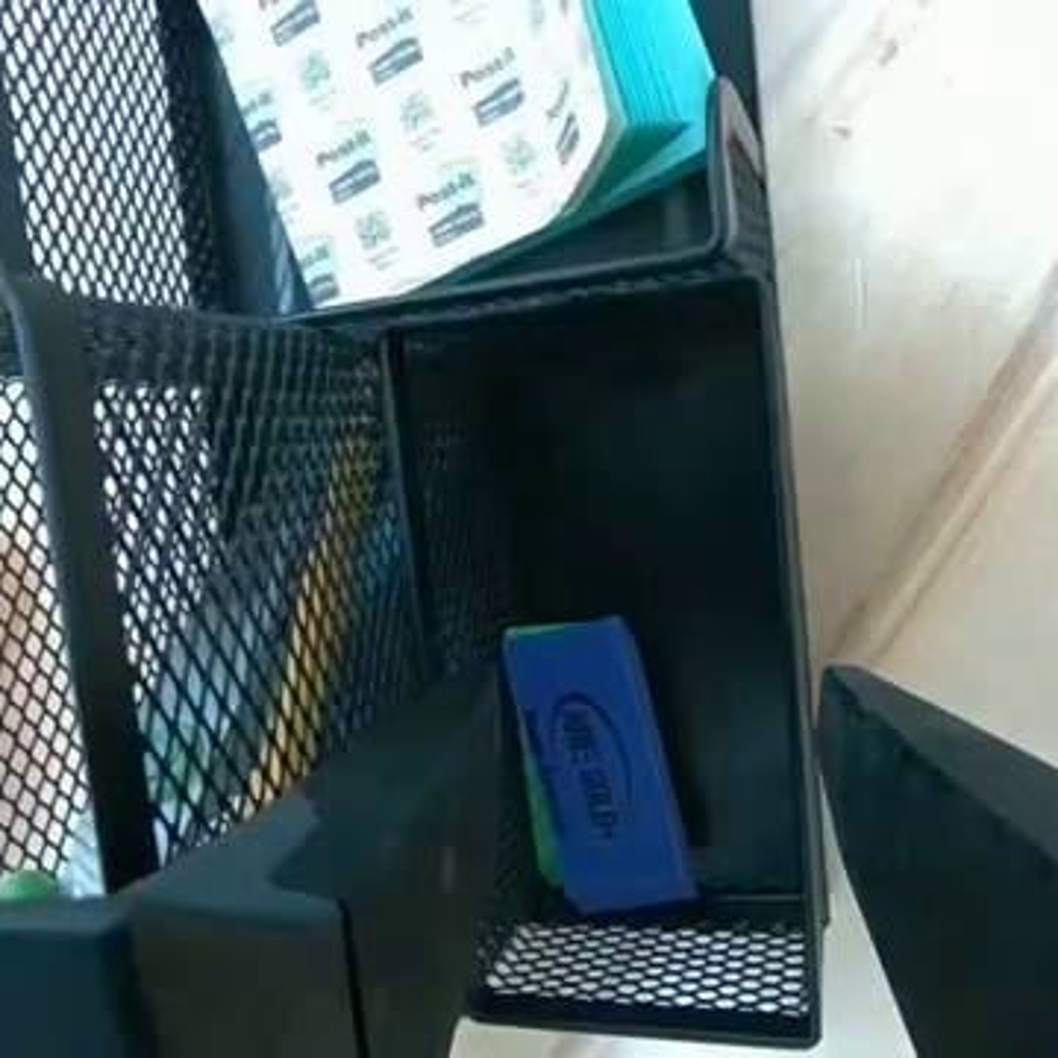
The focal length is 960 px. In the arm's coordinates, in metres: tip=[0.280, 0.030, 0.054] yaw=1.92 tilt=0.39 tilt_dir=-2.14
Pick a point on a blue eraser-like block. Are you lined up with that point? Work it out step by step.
Blue eraser-like block: at (601, 768)
Where the gripper would land: (709, 638)
Offset right in the image: about -0.016 m
Offset up in the image: about -0.021 m
Image right, in the arm's axes = (cos(yaw), sin(yaw)) = (cos(1.92), sin(1.92)) = (-0.342, 0.940)
Image up, in the arm's axes = (-sin(yaw), cos(yaw)) = (-0.940, -0.342)
Move = offset right * image right + offset up * image up = -0.016 * (-0.342, 0.940) + (-0.021) * (-0.940, -0.342) = (0.025, -0.008) m
New position = tip + move = (0.280, 0.030) + (0.025, -0.008) = (0.305, 0.022) m
Distance to move = sqrt(0.025^2 + (-0.008)^2) = 0.026 m
Lined up (within 0.02 m)? 0.026 >= 0.02, so no
